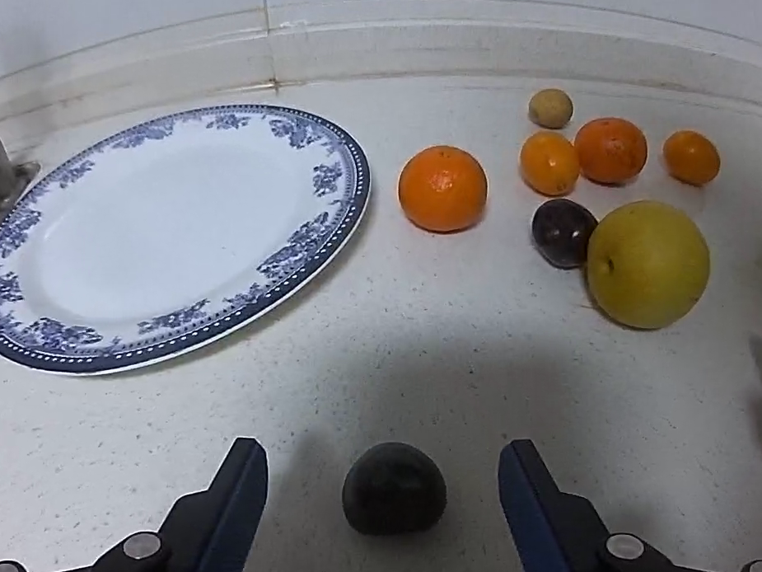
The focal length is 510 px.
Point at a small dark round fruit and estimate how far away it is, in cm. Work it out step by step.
Position in the image: (395, 490)
Edges: (343, 488), (446, 488)
Apparent size = 446 - 343 = 103 px
Physical size ≈ 2.7 cm
Depth = focal length × physical size / apparent size = 510 × 2.7 / 103 = 13.4 cm
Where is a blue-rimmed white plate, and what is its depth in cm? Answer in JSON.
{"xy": [189, 222], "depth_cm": 23.5}
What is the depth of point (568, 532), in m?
0.08
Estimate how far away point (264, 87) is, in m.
0.35
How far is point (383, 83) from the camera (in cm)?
35.2
